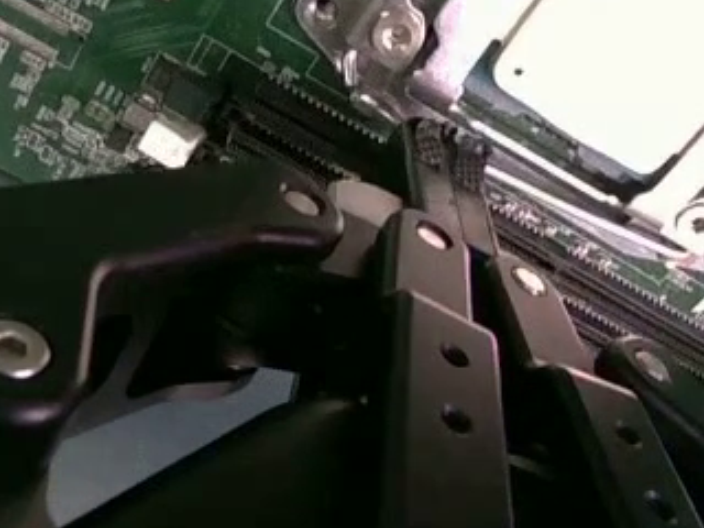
Input: Could you tell me how far apart the surface at [157, 214] and the surface at [665, 511] really are? Tell me briefly.
Output: About 6.2 cm apart.
Input: I'd like the distance from the camera to the surface at [438, 355]. Tell me briefly.
Output: About 9.3 cm.
Input: So how far away from us is the surface at [375, 368] in this picture? Tell me briefly.
Output: 9.6 cm from the camera.
Input: Estimate how far from the lens the surface at [636, 240] is. Tell me briefly.
Output: 17.3 cm.
Input: what is distance of the surface at [559, 309] to the camera
Tell me briefly.
Output: Close to 12.4 cm.
